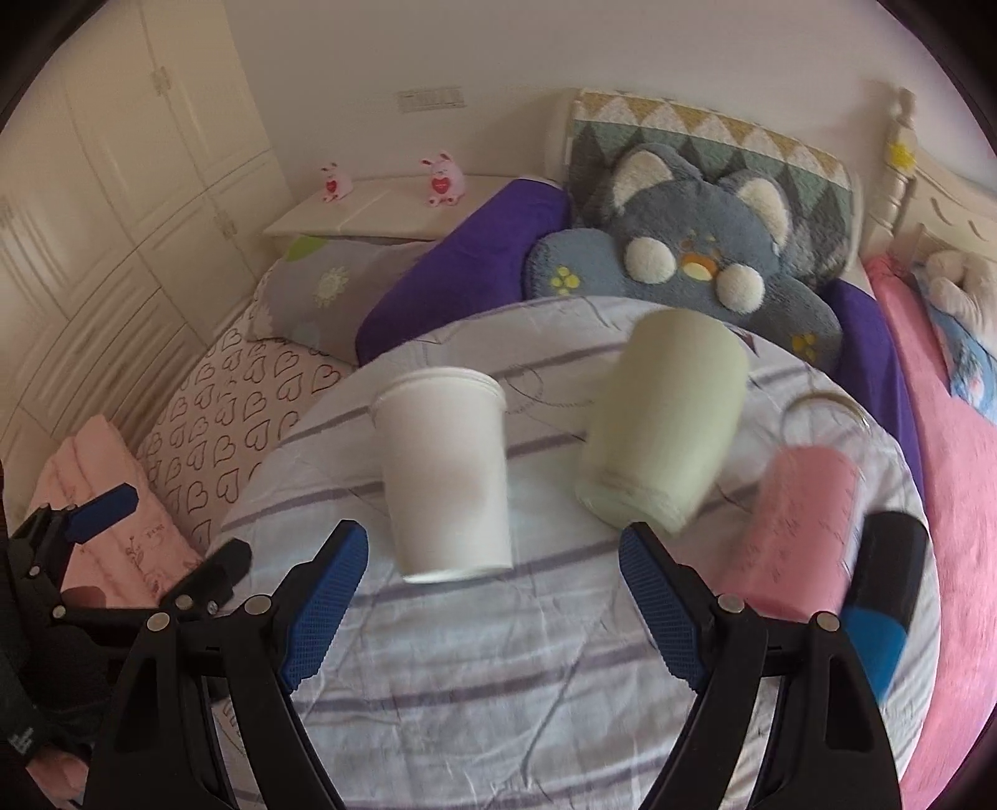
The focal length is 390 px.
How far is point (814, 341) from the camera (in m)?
0.480
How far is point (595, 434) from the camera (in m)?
0.180
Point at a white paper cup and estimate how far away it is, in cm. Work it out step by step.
Position in the image: (437, 420)
Edges: (384, 484), (505, 464)
Size in pixels = √((505 − 384)² + (484 − 464)²) = 123 px
Real size ≈ 5.8 cm
Depth = focal length × real size ÷ size in pixels = 390 × 5.8 ÷ 123 = 18.4 cm
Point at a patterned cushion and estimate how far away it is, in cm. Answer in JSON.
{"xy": [610, 124], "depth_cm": 60.5}
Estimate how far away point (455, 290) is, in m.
0.566
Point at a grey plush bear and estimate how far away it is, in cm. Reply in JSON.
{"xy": [680, 240], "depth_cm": 57.5}
